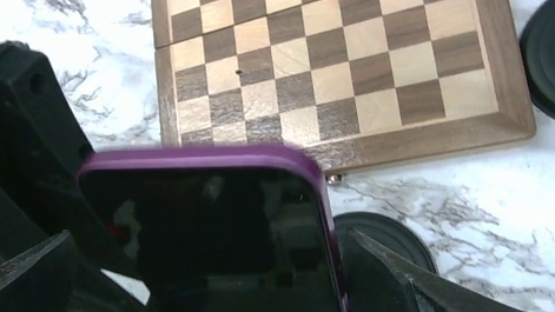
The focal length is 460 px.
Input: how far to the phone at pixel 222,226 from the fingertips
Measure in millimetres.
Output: 22mm
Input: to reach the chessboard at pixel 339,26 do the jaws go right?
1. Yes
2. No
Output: 1
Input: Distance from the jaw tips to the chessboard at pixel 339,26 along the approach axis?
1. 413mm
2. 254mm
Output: 2
